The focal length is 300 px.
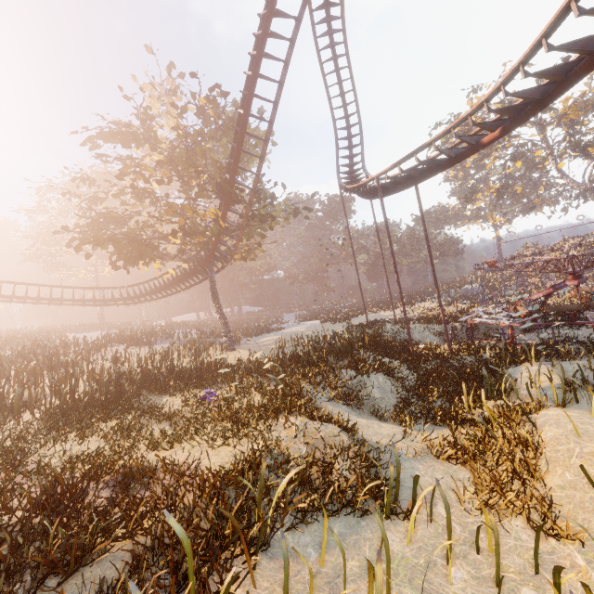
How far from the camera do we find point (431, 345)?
1730 centimetres

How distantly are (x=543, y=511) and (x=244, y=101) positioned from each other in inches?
767

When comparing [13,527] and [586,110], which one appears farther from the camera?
[586,110]

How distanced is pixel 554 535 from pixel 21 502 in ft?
28.2

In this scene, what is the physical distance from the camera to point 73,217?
44.7m

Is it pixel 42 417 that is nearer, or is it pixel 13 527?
pixel 13 527

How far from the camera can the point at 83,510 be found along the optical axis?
470 cm

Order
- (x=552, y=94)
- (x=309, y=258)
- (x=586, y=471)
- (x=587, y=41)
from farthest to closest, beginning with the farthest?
(x=309, y=258), (x=552, y=94), (x=587, y=41), (x=586, y=471)

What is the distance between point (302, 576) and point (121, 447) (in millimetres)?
5690

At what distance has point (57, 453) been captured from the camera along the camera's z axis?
23.3 feet

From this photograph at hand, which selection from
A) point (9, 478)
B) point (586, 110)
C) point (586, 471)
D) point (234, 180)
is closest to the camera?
point (586, 471)

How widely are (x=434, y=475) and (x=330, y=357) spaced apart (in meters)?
8.17

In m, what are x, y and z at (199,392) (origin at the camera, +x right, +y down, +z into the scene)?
(-4.16, 4.04, 12.61)

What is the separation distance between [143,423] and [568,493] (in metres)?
9.96

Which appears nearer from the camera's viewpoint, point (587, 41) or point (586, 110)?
point (587, 41)

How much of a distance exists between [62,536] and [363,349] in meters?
11.9

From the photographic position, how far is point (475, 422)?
8.51 metres

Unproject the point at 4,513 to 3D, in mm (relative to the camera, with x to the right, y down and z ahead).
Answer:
(-4683, 3466, 4750)

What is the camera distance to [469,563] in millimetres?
4316

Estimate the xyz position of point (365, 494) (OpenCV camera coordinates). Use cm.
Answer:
(126, 363, 547)

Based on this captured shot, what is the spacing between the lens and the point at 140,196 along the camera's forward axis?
20328mm

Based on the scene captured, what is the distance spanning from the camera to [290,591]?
3463mm

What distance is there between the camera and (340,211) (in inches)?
2844
